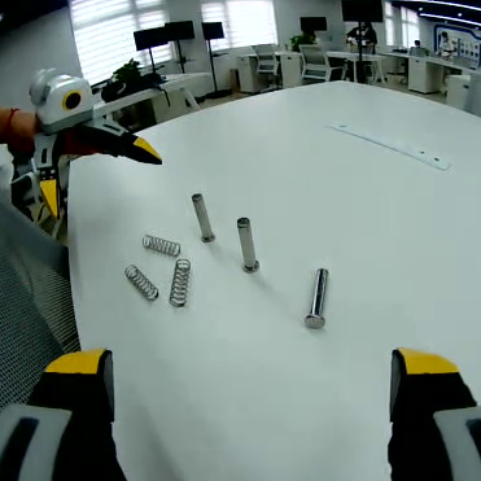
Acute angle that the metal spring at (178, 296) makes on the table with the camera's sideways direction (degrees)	89°
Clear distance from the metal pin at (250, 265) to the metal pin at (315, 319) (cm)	5.7 cm
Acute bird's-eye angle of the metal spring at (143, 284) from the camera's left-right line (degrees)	41°
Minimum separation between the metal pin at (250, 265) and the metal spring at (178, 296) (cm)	5.6 cm
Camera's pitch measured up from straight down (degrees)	50°
